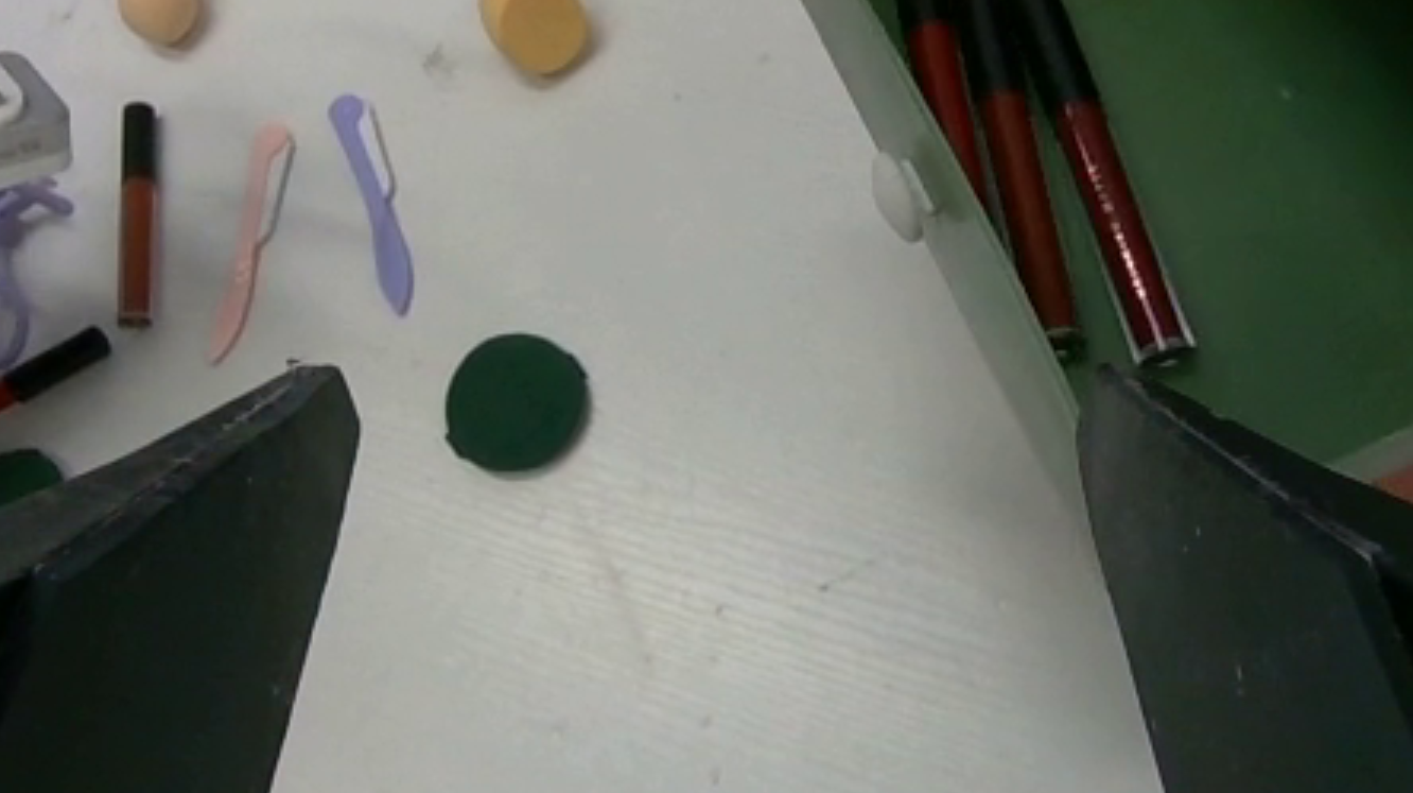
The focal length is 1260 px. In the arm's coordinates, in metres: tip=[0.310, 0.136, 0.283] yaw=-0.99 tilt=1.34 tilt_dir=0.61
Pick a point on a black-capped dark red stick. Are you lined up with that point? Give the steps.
Black-capped dark red stick: at (1153, 320)
Spot straight below the gripper: (850, 698)
Gap right in the picture: about 0.078 m
Gap up in the picture: about 0.057 m
Picture right, in the arm's axes = (cos(yaw), sin(yaw)) = (cos(-0.99), sin(-0.99)) = (0.549, -0.836)
Picture up, in the arm's axes = (-sin(yaw), cos(yaw)) = (0.836, 0.549)
Move = gap right * picture right + gap up * picture up = 0.078 * (0.549, -0.836) + 0.057 * (0.836, 0.549) = (0.090, -0.034) m
New position = tip + move = (0.310, 0.136) + (0.090, -0.034) = (0.400, 0.102) m
Length of the move = sqrt(0.090^2 + (-0.034)^2) = 0.096 m
Lined up (within 0.02 m)? 0.096 >= 0.02, so no
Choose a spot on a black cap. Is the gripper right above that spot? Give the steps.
Black cap: at (1048, 39)
Spot straight below the gripper: (850, 698)
Gap right in the picture: about 0.065 m
Gap up in the picture: about 0.131 m
Picture right, in the arm's axes = (cos(yaw), sin(yaw)) = (cos(-0.99), sin(-0.99)) = (0.549, -0.836)
Picture up, in the arm's axes = (-sin(yaw), cos(yaw)) = (0.836, 0.549)
Move = gap right * picture right + gap up * picture up = 0.065 * (0.549, -0.836) + 0.131 * (0.836, 0.549) = (0.145, 0.018) m
New position = tip + move = (0.310, 0.136) + (0.145, 0.018) = (0.455, 0.154) m
Length of the move = sqrt(0.145^2 + 0.018^2) = 0.146 m
Lined up (within 0.02 m)? 0.146 >= 0.02, so no
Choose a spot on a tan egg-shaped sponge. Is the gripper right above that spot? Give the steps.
Tan egg-shaped sponge: at (533, 14)
Spot straight below the gripper: (850, 698)
Gap right in the picture: about -0.112 m
Gap up in the picture: about 0.256 m
Picture right, in the arm's axes = (cos(yaw), sin(yaw)) = (cos(-0.99), sin(-0.99)) = (0.549, -0.836)
Picture up, in the arm's axes = (-sin(yaw), cos(yaw)) = (0.836, 0.549)
Move = gap right * picture right + gap up * picture up = -0.112 * (0.549, -0.836) + 0.256 * (0.836, 0.549) = (0.153, 0.234) m
New position = tip + move = (0.310, 0.136) + (0.153, 0.234) = (0.463, 0.370) m
Length of the move = sqrt(0.153^2 + 0.234^2) = 0.280 m
Lined up (within 0.02 m)? 0.280 >= 0.02, so no
